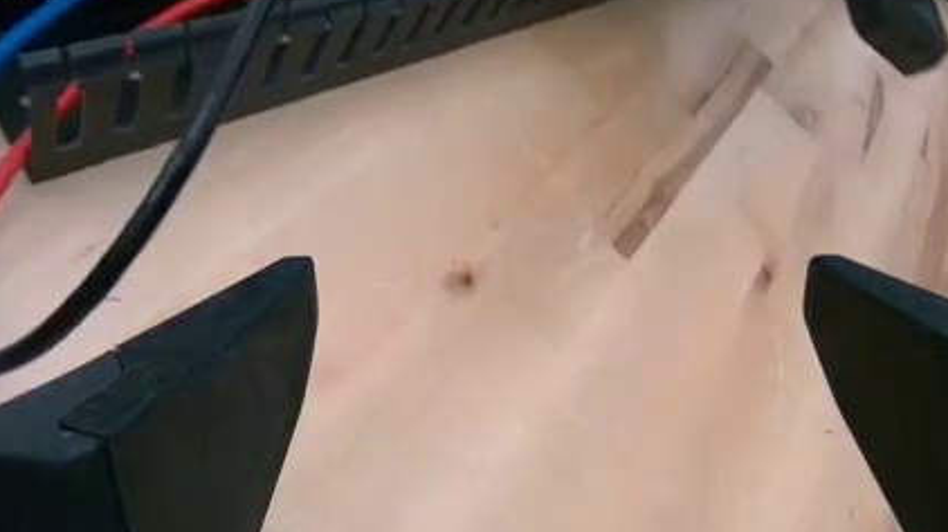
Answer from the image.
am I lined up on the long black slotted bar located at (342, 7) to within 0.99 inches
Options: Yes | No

No

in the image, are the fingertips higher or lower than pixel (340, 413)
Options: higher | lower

higher

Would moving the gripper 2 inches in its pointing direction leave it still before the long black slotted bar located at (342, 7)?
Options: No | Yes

Yes

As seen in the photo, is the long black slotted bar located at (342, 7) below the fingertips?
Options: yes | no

no

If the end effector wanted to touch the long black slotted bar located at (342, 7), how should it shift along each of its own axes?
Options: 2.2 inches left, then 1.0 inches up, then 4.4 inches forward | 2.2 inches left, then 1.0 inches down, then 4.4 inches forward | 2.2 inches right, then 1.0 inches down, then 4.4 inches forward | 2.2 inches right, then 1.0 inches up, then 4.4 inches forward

2.2 inches left, then 1.0 inches up, then 4.4 inches forward

